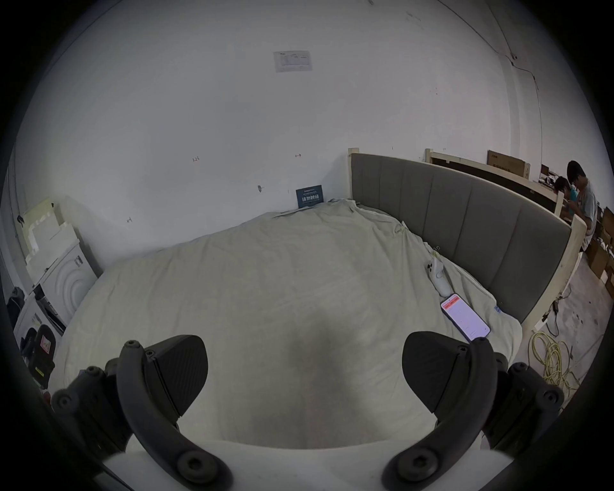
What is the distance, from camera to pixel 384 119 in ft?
3.37

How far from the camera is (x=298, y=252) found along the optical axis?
693 mm

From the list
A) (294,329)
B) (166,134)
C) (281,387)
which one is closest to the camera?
(281,387)

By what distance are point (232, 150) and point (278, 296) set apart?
2.877 ft

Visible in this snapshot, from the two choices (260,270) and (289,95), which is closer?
(260,270)

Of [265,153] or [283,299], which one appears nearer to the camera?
[283,299]

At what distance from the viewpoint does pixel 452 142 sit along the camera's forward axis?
1.25m

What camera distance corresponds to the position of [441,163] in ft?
3.89

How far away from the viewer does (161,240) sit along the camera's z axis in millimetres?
998

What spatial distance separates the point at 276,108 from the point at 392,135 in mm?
863

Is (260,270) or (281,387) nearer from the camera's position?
(281,387)

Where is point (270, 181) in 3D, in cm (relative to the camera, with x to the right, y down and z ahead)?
(-22.6, -39.8, 106.6)

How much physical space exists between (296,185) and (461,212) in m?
0.93

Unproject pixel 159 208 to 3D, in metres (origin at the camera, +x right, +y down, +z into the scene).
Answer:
(-0.957, -0.240, 0.906)

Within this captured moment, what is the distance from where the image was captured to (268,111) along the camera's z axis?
0.85m

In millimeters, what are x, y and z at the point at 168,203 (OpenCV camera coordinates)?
(-882, -269, 917)

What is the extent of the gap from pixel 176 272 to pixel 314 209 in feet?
2.71

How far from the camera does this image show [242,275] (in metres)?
0.62

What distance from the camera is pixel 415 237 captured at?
2.009ft

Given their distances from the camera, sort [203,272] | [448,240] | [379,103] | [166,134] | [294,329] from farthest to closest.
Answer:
[379,103], [166,134], [203,272], [448,240], [294,329]

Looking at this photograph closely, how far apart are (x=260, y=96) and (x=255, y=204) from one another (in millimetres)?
677

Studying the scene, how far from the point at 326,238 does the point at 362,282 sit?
0.915ft

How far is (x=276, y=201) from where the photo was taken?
1.14 m
